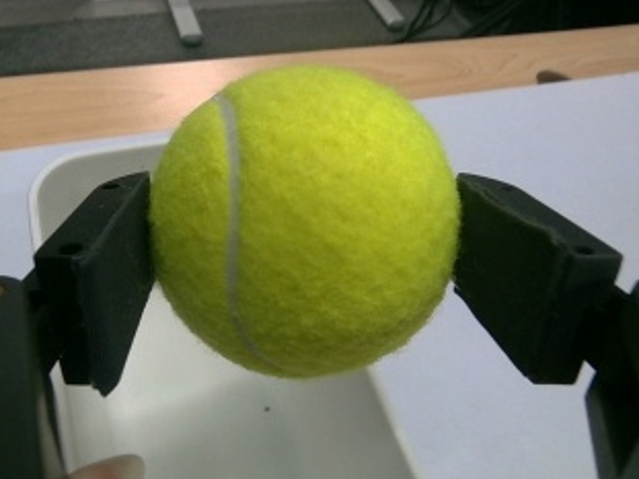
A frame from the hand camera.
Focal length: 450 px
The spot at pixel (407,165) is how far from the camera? around 0.09 m
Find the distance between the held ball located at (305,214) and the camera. around 0.08 m
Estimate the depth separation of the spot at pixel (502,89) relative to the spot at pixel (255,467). around 0.22 m
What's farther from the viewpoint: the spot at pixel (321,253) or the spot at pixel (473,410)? the spot at pixel (473,410)
